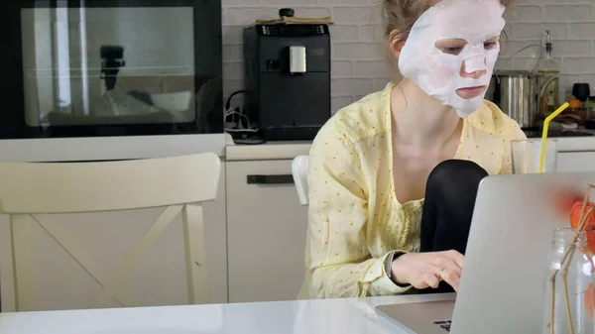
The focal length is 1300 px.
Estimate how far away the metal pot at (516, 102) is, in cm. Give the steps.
Edge pixels: (521, 70), (521, 128)
Real span ≈ 17.8 cm
Apparent span = 128 − 70 = 58 px
Depth = focal length × real span ÷ apparent span = 1300 × 17.8 ÷ 58 = 399.0 cm
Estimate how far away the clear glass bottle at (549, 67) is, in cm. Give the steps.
Edge pixels: (547, 30), (547, 114)
Real span ≈ 27.3 cm
Apparent span = 114 − 30 = 84 px
Depth = focal length × real span ÷ apparent span = 1300 × 27.3 ÷ 84 = 422.5 cm
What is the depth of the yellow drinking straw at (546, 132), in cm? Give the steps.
Edge pixels: (565, 101), (538, 172)
Real span ≈ 11.4 cm
Apparent span = √((565 − 538)² + (172 − 101)²) = 76 px
Depth = focal length × real span ÷ apparent span = 1300 × 11.4 ÷ 76 = 195.0 cm
